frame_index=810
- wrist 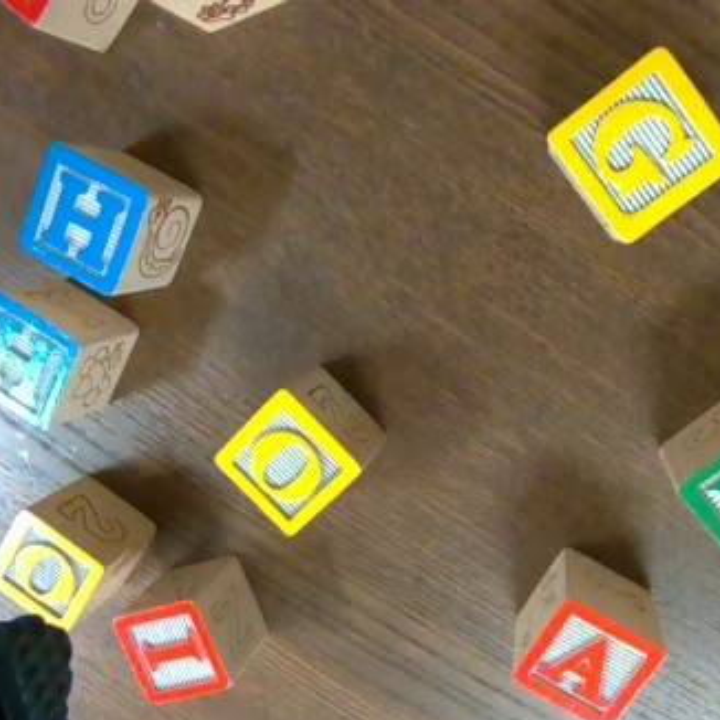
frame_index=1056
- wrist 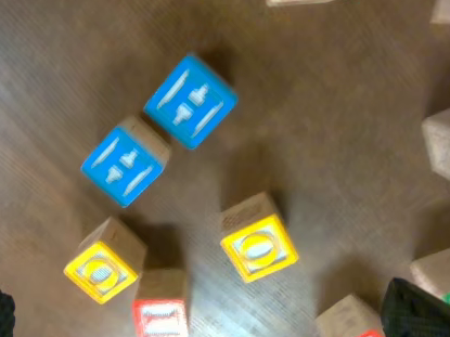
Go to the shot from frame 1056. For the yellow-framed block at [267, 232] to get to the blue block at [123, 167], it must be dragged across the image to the left.
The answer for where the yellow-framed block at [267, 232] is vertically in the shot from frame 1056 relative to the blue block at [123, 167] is down.
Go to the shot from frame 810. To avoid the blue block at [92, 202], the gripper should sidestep right.
